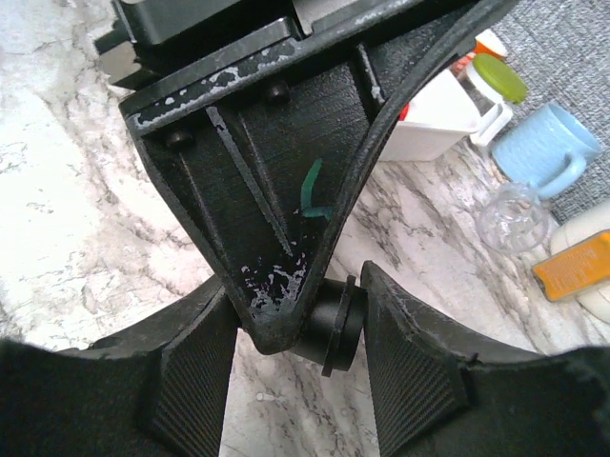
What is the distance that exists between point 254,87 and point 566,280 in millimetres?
407

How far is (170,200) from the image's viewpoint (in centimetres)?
10.2

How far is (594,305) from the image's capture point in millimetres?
408

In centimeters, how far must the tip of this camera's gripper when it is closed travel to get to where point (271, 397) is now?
10.7

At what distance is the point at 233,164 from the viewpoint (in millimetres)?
103

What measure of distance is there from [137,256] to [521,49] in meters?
0.63

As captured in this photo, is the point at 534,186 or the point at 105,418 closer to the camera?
the point at 105,418

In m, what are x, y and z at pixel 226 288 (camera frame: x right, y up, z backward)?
(-0.024, -0.017, -0.113)

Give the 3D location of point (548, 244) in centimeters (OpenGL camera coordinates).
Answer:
(29.9, -1.7, -45.9)

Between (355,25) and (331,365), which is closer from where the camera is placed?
(355,25)

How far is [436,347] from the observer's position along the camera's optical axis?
0.234ft

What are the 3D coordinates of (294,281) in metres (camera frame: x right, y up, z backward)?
(-0.004, -0.015, -0.113)

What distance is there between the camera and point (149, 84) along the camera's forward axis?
0.09 meters

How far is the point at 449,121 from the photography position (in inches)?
17.29

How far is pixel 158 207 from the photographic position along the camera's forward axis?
252mm

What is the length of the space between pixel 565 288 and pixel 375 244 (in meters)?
0.22

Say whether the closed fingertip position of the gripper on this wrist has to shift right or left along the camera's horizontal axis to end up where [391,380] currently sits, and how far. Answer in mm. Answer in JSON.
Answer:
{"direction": "right", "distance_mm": 20}

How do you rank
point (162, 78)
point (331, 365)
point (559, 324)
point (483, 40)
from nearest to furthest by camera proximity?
point (162, 78) → point (331, 365) → point (559, 324) → point (483, 40)

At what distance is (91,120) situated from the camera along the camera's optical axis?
10.40 inches

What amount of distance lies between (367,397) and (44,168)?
0.24 m

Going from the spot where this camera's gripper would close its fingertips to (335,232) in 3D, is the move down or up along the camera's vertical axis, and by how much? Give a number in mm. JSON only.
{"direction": "up", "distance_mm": 17}

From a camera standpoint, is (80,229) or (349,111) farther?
(80,229)

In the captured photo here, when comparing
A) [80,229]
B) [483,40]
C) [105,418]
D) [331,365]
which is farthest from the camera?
[483,40]

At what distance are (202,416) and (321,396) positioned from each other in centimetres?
18.6

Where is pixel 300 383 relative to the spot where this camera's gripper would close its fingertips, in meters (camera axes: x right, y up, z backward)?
(0.002, -0.077, -0.082)

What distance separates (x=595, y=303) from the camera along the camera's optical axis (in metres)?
0.41
